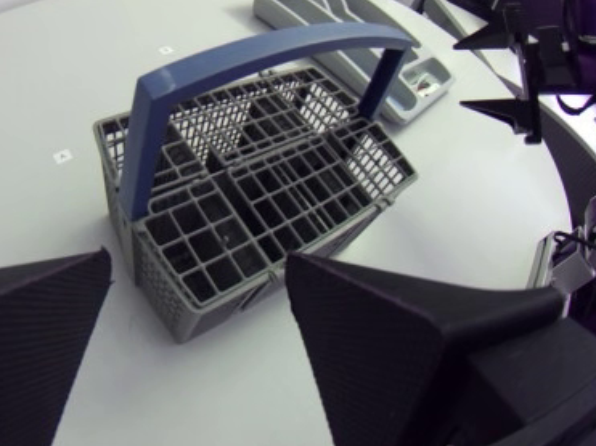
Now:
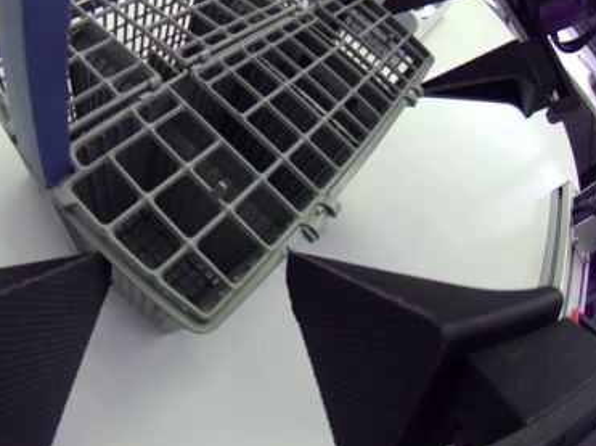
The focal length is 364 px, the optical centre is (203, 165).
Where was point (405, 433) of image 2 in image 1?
on the gripper
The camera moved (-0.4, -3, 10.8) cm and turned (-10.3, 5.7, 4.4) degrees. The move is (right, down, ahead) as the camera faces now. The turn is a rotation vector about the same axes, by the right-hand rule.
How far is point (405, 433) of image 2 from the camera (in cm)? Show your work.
Match in image 1: it moves with the camera, so can't triangulate
Depth ≈ 4.3 cm
